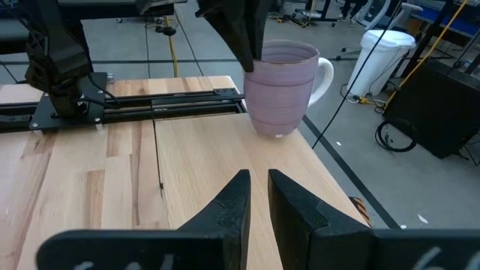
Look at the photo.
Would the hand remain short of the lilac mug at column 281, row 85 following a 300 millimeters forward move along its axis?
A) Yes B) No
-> B
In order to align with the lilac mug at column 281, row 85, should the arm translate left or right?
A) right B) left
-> A
